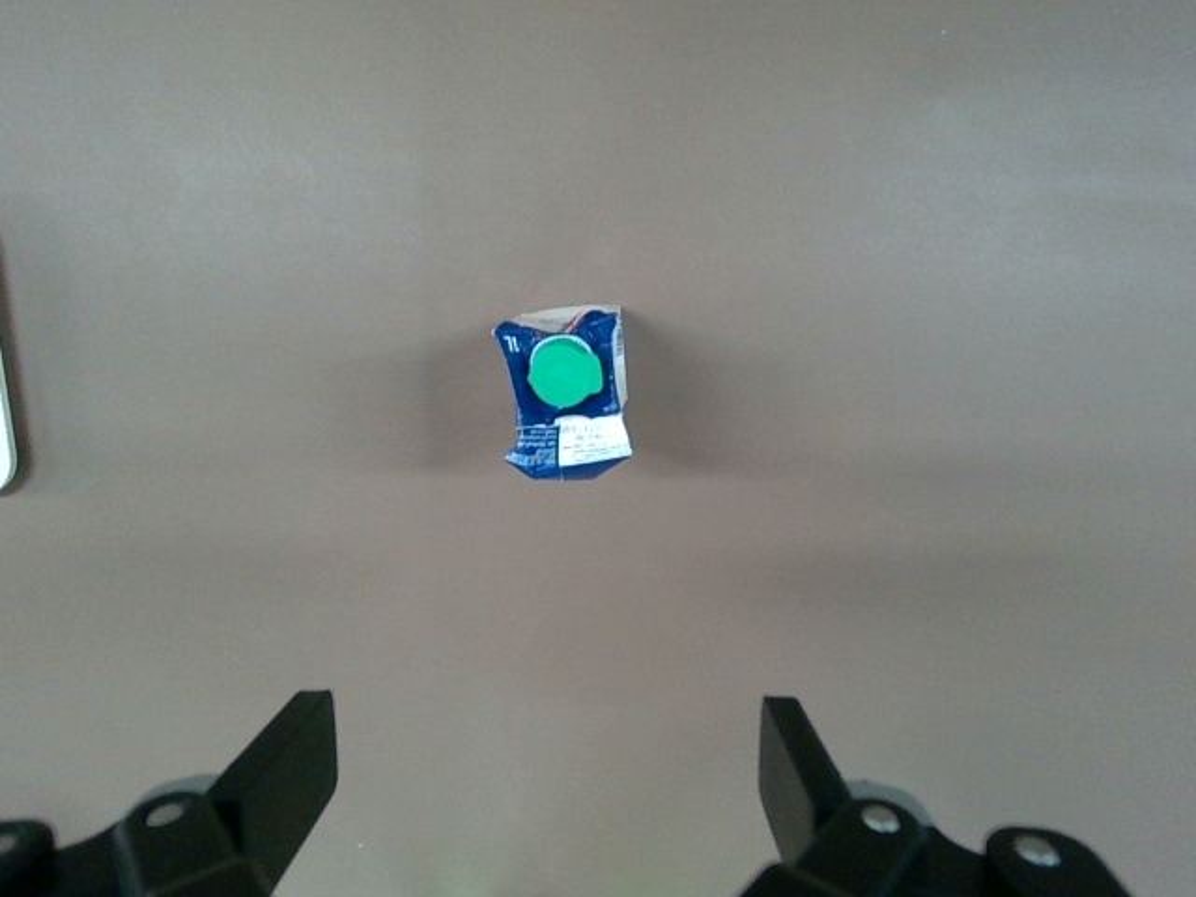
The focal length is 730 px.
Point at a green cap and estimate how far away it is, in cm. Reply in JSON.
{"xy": [567, 369], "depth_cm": 33.5}
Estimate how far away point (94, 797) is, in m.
0.622
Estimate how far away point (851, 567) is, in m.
0.570
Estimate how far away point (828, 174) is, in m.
0.505
